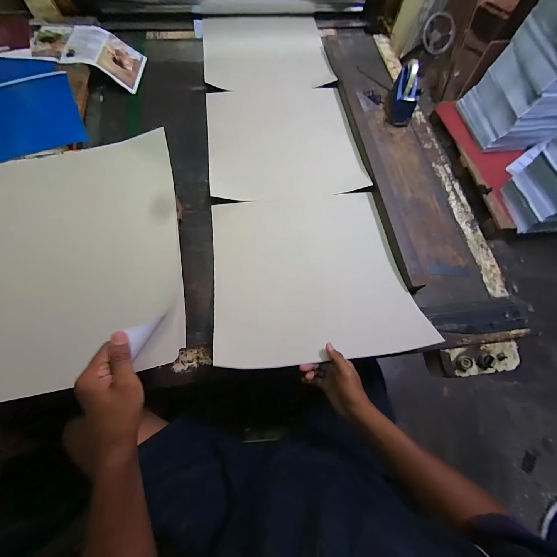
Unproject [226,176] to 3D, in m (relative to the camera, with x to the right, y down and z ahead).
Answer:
(-0.151, -0.295, 0.751)

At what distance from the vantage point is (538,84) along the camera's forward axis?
1444 millimetres

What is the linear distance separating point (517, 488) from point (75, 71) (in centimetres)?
233.3

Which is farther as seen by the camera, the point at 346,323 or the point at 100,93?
the point at 100,93

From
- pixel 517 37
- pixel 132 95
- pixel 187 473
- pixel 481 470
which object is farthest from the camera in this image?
pixel 517 37

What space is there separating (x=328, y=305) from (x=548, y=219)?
1568mm

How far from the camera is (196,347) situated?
54.5 centimetres

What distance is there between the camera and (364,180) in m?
0.727

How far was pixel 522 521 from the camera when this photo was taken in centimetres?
113.2

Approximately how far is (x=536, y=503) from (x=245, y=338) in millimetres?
1525

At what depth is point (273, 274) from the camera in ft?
2.681

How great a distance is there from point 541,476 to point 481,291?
127.4cm

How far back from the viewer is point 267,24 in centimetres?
106.5

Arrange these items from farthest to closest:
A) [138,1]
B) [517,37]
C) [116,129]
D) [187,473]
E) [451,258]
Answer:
[517,37] > [138,1] > [116,129] > [451,258] > [187,473]

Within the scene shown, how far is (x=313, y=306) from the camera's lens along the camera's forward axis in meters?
0.795

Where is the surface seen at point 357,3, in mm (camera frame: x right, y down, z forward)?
(315, -1099, 1040)

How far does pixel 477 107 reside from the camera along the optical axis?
1.764 m

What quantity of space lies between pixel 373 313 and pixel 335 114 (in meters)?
0.645

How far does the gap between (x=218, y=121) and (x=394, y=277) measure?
0.712 meters

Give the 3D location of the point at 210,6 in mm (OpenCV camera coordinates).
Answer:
(-272, -1089, 1042)

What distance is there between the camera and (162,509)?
44.1 cm

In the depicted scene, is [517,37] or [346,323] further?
[517,37]

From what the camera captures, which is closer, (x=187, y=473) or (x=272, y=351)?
(x=187, y=473)
